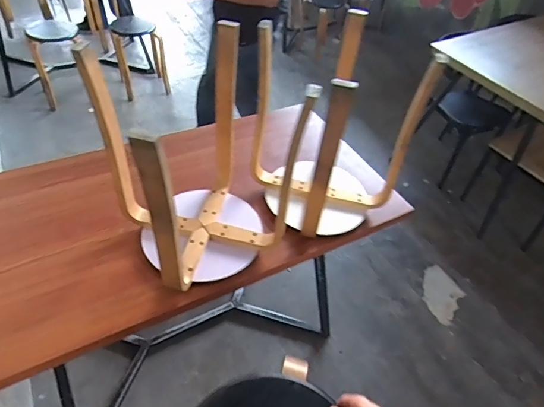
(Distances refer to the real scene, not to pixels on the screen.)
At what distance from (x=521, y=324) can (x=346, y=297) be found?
81.7cm

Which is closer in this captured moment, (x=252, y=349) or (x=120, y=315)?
(x=120, y=315)

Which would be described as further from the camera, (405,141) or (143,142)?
(405,141)

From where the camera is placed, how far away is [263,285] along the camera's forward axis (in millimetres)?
1631

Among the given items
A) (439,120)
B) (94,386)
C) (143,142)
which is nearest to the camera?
(143,142)

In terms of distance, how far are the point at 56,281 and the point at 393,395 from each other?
1.270 meters

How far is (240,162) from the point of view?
3.357ft

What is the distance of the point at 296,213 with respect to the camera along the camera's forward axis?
40.65 inches

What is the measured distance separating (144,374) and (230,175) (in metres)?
0.871

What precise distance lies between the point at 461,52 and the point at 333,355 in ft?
5.008

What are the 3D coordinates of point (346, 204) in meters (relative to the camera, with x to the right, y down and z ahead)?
(0.208, 0.003, 1.049)

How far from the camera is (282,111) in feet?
3.790

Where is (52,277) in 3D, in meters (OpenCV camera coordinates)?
(-0.485, 0.164, 0.845)

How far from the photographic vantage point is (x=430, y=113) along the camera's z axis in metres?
2.273

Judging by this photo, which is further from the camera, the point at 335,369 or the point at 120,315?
the point at 335,369

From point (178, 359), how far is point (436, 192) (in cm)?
166.7

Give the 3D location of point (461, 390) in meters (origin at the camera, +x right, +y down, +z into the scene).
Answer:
(0.747, 0.739, 1.475)

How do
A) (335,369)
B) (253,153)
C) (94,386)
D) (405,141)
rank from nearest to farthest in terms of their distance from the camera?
(405,141), (253,153), (94,386), (335,369)

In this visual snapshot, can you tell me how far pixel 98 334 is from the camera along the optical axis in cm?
74.7

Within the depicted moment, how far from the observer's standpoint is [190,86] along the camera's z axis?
279.5 centimetres

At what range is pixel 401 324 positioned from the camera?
1.658 meters

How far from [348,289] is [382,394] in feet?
1.433

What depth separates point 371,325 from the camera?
5.301 ft
